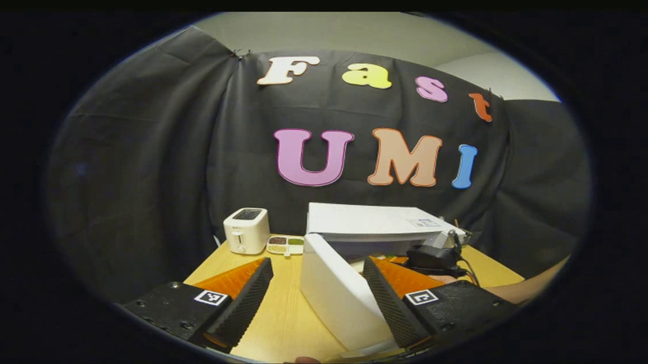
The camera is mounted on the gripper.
Operator: Can you tell if the small divided dish at [286, 244] is more than 20 inches away from the camera? (yes/no)
Robot: yes
Operator: Which is farther away in this picture, the white toaster at [247, 229] or the spot at pixel [243, 186]?
Robot: spot at pixel [243, 186]
Operator: Give the depth of the spot at pixel [315, 153] relative to the camera. (Unit: inches) Number only.
Robot: 28.0
Operator: Please report the distance between the lens and the spot at pixel [223, 202]. (Unit: inches) Number only.
Robot: 27.6
Operator: Which is farther away in this picture, the spot at pixel [451, 150] or the spot at pixel [260, 322]?
Robot: spot at pixel [451, 150]
Operator: What's the depth of the spot at pixel [218, 72] in this frame? (Unit: inches) Number only.
Robot: 22.6
